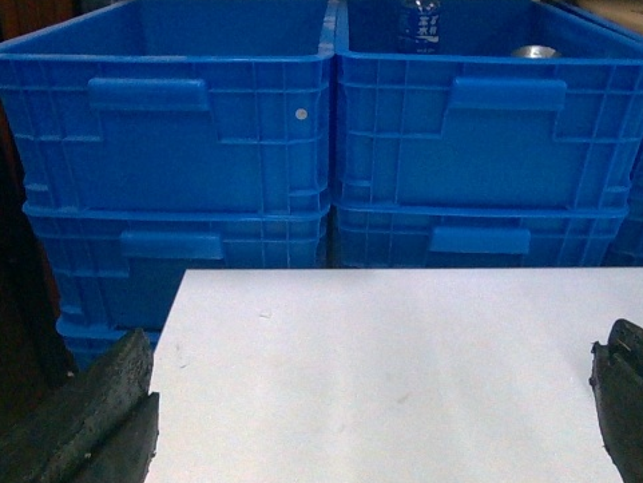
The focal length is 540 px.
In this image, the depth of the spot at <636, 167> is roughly 57.7 centimeters.
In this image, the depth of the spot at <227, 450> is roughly 36.8 centimeters.
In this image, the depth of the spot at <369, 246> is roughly 58.2 centimeters.
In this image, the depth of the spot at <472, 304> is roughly 50.4 centimeters.
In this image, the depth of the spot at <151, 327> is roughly 61.2 centimeters.
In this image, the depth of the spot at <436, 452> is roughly 36.5 centimeters.
